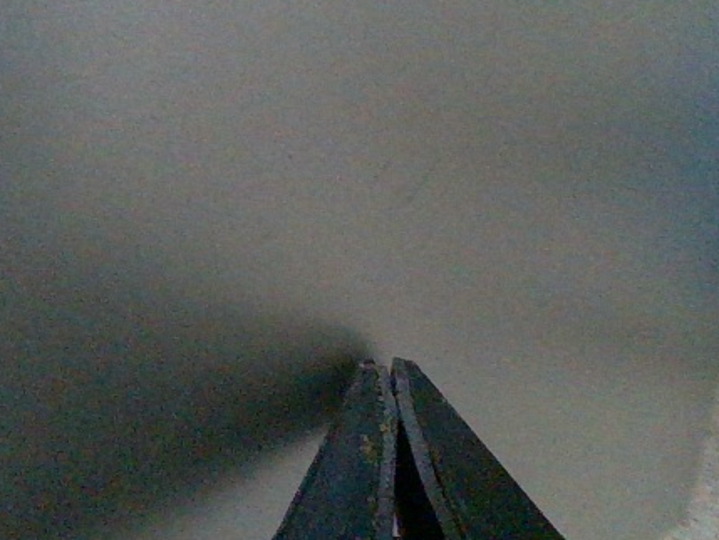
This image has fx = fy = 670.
**Question:** Can you tell if the spot at pixel (x=389, y=426) is more than 150 millimeters away from the camera? Reply YES or NO.
**Answer:** NO

**Question:** What's the camera's distance to the spot at pixel (x=237, y=94)? Answer in a sentence.
**Answer:** The spot at pixel (x=237, y=94) has a depth from the camera of 83 millimeters.

**Question:** How far are the spot at pixel (x=394, y=299) and the spot at pixel (x=708, y=344) from each other? Answer in a sentence.
**Answer:** The distance from the spot at pixel (x=394, y=299) to the spot at pixel (x=708, y=344) is 142 millimeters.

**Question:** Please determine whether the spot at pixel (x=394, y=299) is closer to the camera than the spot at pixel (x=565, y=254). Reply YES or NO.
**Answer:** YES

**Question:** From the camera's point of view, is the spot at pixel (x=503, y=220) or the spot at pixel (x=495, y=497) farther away? Answer in a sentence.
**Answer:** Of the two, the spot at pixel (x=495, y=497) and the spot at pixel (x=503, y=220), the farther is the spot at pixel (x=503, y=220).

**Question:** Guess how far the spot at pixel (x=708, y=344) is from the lens. Answer in a sentence.
**Answer:** The z-distance from the camera to the spot at pixel (x=708, y=344) is 207 millimeters.

